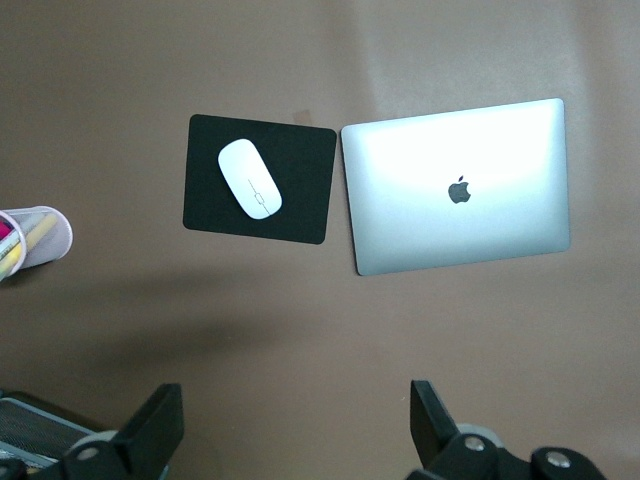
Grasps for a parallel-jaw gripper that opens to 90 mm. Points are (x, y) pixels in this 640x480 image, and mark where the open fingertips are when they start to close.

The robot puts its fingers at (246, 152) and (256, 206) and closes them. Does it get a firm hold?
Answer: No

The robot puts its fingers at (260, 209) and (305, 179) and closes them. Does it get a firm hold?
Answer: No

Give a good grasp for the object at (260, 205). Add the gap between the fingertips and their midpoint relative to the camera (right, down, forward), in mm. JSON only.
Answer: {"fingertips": [[227, 192], [275, 166]], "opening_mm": 76, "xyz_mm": [-100, -90, 541]}

